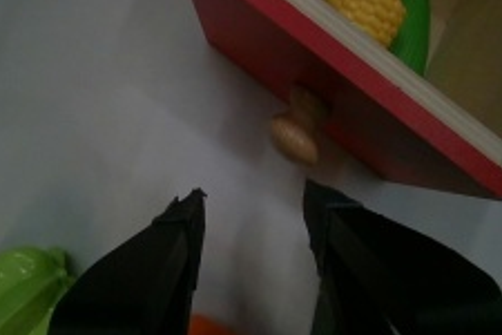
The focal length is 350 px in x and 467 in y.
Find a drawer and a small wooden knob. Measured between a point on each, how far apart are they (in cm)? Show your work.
Drawer: pixel (454, 128), depth ~ 9.8 cm
Small wooden knob: pixel (293, 132), depth ~ 13.1 cm
Difference in the image plane ~ 4.0 cm
Depth difference = 13.1 - 9.8 = 3.3 cm
Total distance = sqrt(difference in the image plane**2 + depth difference**2) = sqrt(4.0**2 + 3.3**2) = 5.2 cm
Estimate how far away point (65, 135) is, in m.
0.18
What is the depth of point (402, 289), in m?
0.08
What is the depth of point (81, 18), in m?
0.18
